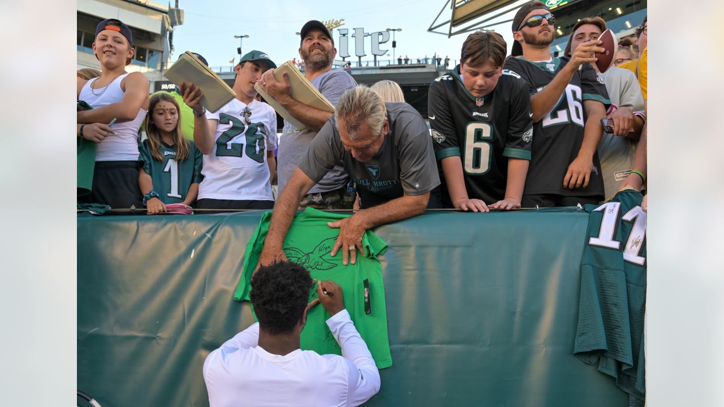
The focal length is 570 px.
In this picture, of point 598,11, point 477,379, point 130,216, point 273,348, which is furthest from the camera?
point 598,11

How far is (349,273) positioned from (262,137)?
1.40 m

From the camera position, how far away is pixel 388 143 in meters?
2.69

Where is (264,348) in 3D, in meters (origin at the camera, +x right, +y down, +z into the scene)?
(-0.36, 0.53, 2.11)

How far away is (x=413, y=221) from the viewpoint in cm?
270

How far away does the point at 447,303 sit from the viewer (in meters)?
2.58

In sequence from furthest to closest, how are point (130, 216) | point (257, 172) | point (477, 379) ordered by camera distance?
point (257, 172) → point (130, 216) → point (477, 379)

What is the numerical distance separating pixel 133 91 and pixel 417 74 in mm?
21609

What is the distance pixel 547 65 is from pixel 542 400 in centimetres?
193

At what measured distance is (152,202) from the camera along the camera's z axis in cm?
306

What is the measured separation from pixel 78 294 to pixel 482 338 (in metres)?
1.92

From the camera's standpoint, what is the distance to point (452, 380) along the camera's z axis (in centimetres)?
250

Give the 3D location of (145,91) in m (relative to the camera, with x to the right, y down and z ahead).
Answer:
(-1.29, -0.67, 3.41)

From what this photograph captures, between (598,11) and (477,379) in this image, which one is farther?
(598,11)

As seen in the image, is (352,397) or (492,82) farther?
(492,82)

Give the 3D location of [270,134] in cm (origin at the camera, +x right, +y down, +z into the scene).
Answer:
(-62, -47, 389)

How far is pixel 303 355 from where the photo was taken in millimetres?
2078

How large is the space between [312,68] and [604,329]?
2.27 meters

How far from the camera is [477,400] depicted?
247 cm

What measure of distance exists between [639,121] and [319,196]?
5.90 feet

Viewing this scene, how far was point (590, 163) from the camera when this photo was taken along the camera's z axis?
3.04 meters

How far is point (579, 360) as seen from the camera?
2443mm

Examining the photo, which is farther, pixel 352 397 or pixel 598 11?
pixel 598 11
